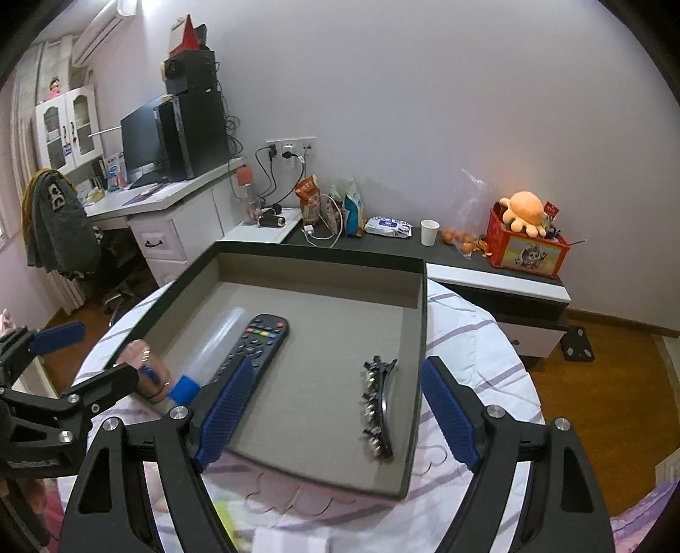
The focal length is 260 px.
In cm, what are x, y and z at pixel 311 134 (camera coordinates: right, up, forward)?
(-10.2, 67.4, 97.9)

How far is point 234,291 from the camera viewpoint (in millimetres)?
336

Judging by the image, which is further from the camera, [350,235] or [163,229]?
[350,235]

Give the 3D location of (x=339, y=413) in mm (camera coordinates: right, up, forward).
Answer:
(4, -103, 206)

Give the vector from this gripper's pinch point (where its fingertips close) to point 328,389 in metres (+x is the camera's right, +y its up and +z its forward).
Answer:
(-0.007, -0.051, 0.096)

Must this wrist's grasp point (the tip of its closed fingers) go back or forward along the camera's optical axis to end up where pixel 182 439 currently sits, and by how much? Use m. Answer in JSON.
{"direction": "back", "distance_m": 0.069}

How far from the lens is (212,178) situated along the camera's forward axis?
93.5 centimetres

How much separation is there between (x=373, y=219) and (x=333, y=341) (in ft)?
3.076

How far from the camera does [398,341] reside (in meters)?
0.262

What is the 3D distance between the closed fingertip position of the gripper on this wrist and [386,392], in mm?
103

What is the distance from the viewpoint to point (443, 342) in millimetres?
255

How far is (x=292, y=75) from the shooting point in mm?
815

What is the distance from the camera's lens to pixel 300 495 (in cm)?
15.2

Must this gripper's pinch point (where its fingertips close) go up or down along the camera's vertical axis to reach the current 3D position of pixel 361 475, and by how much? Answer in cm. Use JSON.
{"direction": "down", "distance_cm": 10.2}

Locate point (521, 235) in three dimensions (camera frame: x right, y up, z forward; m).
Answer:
(0.671, 0.200, 0.757)

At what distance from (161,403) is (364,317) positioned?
242 millimetres

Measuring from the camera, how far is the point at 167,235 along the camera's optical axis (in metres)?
0.820

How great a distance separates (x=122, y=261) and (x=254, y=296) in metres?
1.338

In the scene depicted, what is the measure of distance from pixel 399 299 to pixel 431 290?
0.173 ft

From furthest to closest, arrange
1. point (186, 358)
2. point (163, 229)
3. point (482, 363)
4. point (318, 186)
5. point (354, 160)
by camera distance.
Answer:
point (318, 186) → point (354, 160) → point (163, 229) → point (186, 358) → point (482, 363)

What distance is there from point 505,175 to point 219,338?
1131mm

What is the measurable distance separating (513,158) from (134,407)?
1.280m

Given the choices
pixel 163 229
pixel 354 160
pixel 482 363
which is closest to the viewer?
pixel 482 363

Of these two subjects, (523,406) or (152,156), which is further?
(152,156)

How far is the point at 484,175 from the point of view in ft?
2.844

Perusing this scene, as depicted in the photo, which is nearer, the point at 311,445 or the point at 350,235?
the point at 311,445

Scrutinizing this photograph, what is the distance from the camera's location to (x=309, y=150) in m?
1.028
